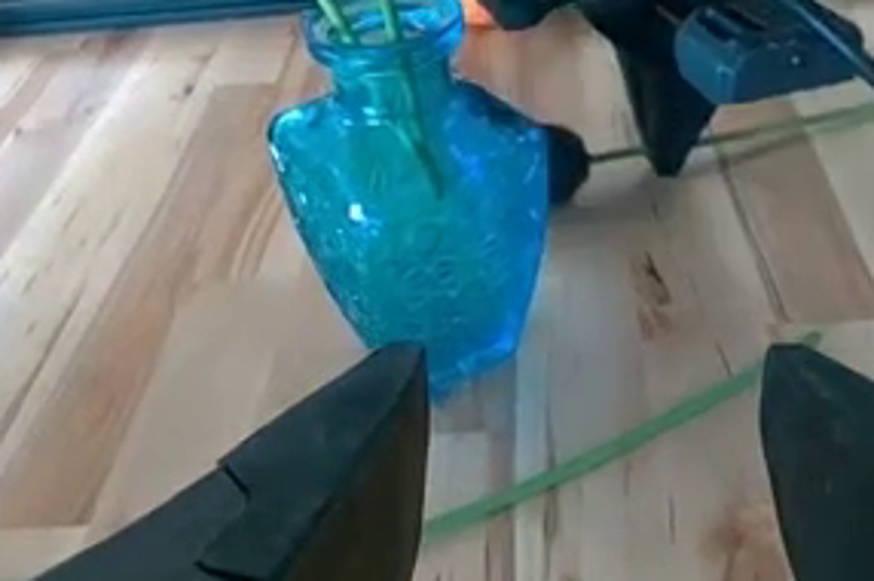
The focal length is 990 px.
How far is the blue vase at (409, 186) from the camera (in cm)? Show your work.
Real size ≈ 7.8 cm
Endpoints: (306, 244), (531, 119)
Size in pixels = sqrt((531 - 306)^2 + (244 - 119)^2) = 257 px
Distance = focal length * real size / size in pixels = 990 * 7.8 / 257 = 30.0 cm
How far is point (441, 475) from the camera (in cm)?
31.0
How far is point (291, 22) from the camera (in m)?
0.604
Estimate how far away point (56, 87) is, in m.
0.559
